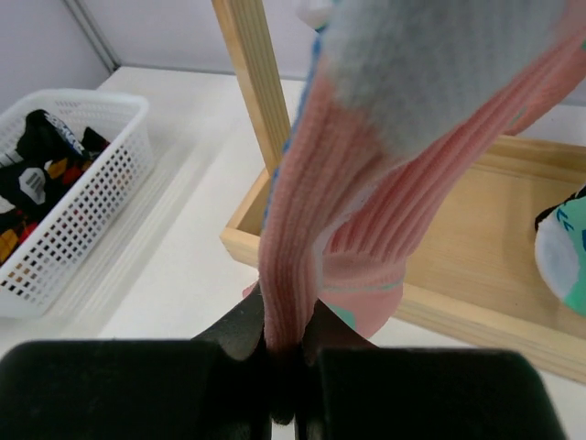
**Please determine how far apart the white basket located at column 73, row 229 and the point at column 88, row 21 are. Answer in a sentence.**
The distance of the white basket located at column 73, row 229 from the point at column 88, row 21 is about 0.59 metres.

**Say the depth of the white basket located at column 73, row 229. Answer in a sentence.**
In camera coordinates, the white basket located at column 73, row 229 has a depth of 0.44 metres.

**Depth of the point at column 108, row 82 from the viewer? Answer in a sentence.**
The distance from the camera to the point at column 108, row 82 is 0.78 metres.

**Is the point at column 64, row 193 located more distant from the camera compared to the point at column 88, row 21? Write 1 for yes and 0 for no.**
0

**Say whether the point at column 344, row 133 is located less than 0.03 metres from the camera that shot this. Write 1 for yes and 0 for no.**
0

